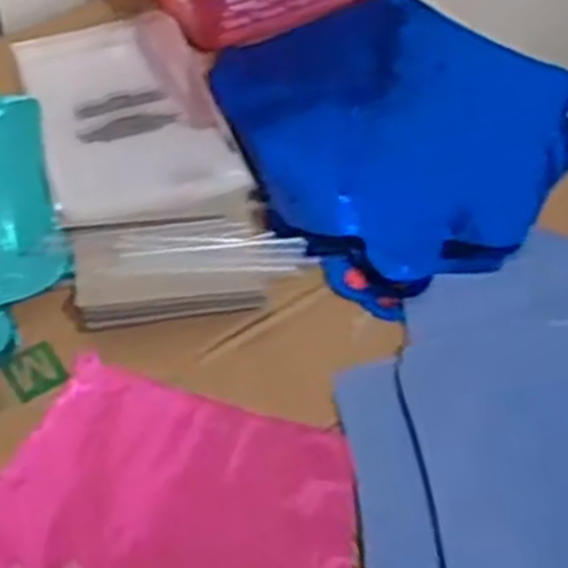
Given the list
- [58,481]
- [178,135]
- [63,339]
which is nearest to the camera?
[58,481]

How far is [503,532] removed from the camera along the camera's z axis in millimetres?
522

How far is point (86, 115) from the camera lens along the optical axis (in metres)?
0.632

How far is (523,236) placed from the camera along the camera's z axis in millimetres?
622

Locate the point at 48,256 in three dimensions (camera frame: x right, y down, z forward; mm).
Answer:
(-148, -17, 569)

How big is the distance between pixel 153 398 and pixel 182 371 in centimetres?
2.6

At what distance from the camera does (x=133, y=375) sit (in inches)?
21.13

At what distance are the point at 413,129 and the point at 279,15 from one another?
13.3 cm

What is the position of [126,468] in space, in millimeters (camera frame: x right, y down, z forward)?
(-87, 102, 507)

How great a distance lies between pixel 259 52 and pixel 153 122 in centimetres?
10.9

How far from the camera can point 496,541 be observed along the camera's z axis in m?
0.517

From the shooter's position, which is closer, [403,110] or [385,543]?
[385,543]

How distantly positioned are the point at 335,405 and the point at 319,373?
0.022 m

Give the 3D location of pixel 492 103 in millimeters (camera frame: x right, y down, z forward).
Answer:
(145, -128, 677)

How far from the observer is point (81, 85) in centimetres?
65.4

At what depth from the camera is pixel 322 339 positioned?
0.565 meters

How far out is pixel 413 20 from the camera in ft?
2.370

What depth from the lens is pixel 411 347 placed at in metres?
0.565

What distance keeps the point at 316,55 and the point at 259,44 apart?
44 mm

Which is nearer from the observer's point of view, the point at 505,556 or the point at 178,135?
the point at 505,556

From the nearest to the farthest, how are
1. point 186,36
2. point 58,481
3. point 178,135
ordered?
1. point 58,481
2. point 178,135
3. point 186,36

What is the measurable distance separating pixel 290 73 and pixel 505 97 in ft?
0.503

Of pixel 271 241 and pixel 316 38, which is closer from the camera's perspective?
pixel 271 241
